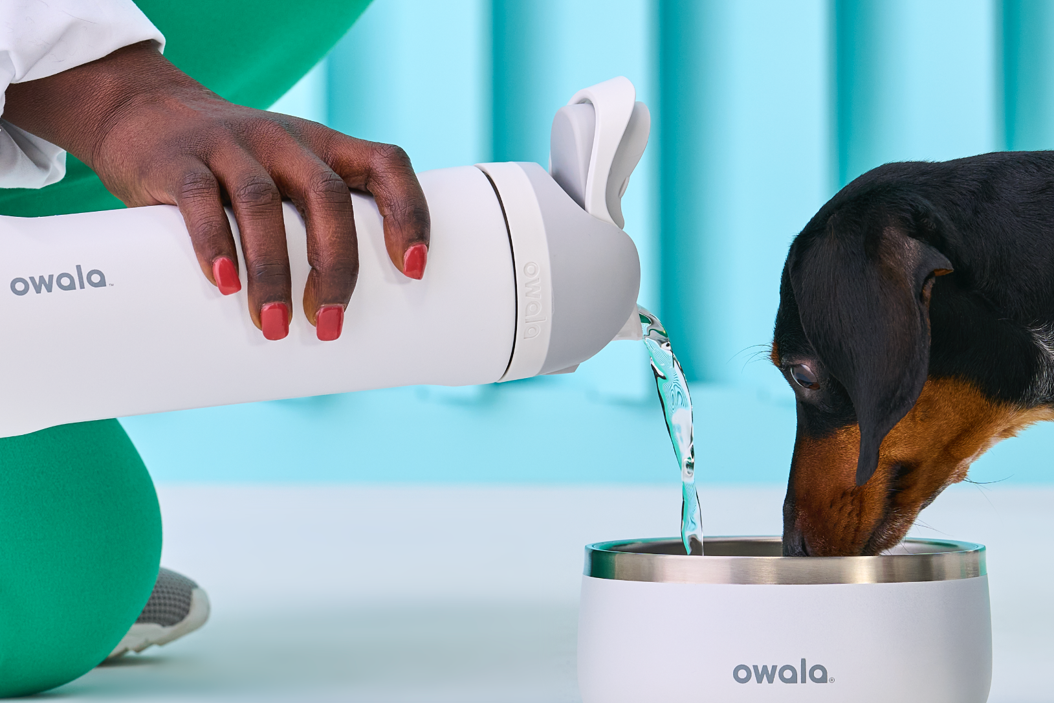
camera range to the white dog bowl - 1.26 metres
